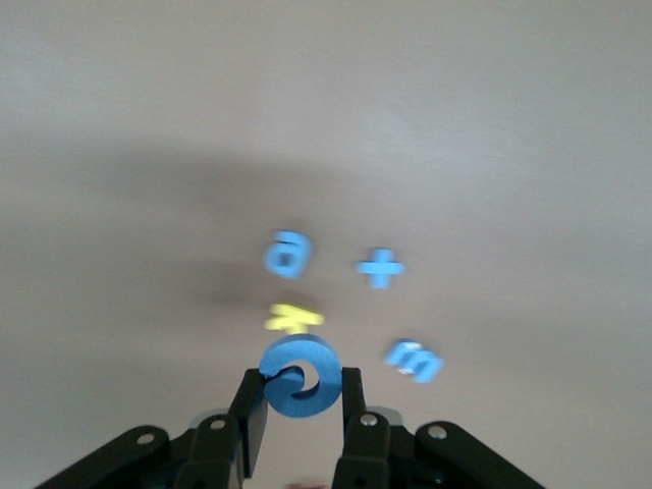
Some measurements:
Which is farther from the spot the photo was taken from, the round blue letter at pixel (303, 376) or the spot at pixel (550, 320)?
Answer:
the spot at pixel (550, 320)
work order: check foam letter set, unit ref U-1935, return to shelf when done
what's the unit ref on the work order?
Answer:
U-1935
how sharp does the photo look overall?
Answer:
a bit soft and blurry
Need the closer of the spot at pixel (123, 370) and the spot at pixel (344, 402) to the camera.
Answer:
the spot at pixel (344, 402)
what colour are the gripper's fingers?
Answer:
the gripper's fingers are black.
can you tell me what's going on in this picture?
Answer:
a black gripper is holding a curved blue piece above a plain greyish surface, with a few more blue pieces and a yellow one lying nearby.
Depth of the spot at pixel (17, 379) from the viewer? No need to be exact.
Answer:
31 centimeters
